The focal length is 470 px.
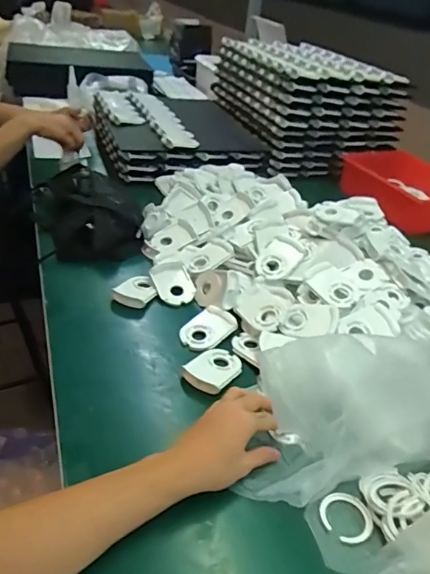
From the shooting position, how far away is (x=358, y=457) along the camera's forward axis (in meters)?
0.478

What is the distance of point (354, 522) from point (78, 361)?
1.239 ft

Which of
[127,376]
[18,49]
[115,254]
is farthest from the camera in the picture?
[18,49]

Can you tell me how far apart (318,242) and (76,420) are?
0.497m

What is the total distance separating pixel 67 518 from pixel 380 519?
30.0cm

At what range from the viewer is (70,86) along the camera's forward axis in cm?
166.2

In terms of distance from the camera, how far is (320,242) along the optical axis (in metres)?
0.793

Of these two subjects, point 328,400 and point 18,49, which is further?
point 18,49

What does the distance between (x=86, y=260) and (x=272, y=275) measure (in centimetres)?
32.5

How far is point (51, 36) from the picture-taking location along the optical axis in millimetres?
2080

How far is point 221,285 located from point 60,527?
1.373 ft

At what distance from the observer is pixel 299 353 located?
0.498 m

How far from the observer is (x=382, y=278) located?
2.409ft

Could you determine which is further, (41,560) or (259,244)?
(259,244)

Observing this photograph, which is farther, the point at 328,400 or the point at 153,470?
the point at 328,400

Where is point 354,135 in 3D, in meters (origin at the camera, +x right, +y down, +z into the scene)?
(0.375, -0.400, 1.300)

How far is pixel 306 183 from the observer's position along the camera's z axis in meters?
1.347

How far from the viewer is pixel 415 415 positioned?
0.487 m

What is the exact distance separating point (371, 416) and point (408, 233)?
726mm

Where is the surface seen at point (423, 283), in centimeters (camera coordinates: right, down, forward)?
(33.8, -0.3, 76.4)

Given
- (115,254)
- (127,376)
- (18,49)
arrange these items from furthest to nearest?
(18,49) > (115,254) > (127,376)

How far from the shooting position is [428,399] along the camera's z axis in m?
0.481

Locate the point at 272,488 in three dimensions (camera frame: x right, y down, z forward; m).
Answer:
(0.059, 0.207, 0.462)
